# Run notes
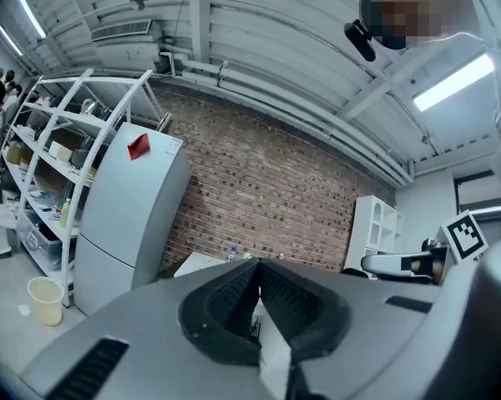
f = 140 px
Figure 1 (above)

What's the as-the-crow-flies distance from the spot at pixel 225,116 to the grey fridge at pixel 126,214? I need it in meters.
Just about 1.44 m.
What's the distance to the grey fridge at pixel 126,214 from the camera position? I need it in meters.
It's 0.69 m away.
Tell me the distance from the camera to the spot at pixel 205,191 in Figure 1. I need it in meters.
It's roughly 1.39 m from the lens.
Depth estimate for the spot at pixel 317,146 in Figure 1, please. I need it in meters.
1.72 m from the camera.
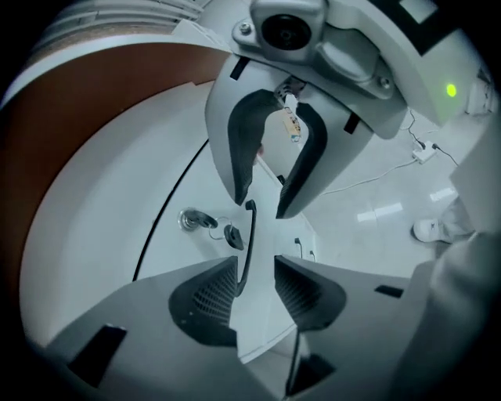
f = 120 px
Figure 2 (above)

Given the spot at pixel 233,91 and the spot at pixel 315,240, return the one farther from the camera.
The spot at pixel 315,240, I'd say.
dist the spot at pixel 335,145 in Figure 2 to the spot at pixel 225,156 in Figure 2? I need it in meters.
The distance is about 0.09 m.
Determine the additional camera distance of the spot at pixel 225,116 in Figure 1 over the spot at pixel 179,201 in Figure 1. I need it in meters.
Depth difference is 0.30 m.
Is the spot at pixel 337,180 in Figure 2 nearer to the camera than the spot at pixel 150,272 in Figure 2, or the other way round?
That would be the spot at pixel 150,272 in Figure 2.
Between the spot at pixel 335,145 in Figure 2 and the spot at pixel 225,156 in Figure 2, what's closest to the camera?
That would be the spot at pixel 335,145 in Figure 2.
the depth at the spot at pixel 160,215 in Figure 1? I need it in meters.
Depth: 0.90 m.
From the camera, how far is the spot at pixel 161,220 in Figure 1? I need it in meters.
Roughly 0.94 m.
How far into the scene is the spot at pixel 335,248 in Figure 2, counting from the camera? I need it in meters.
0.49 m from the camera.
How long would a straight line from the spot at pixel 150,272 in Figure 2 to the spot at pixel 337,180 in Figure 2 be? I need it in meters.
Approximately 0.87 m.
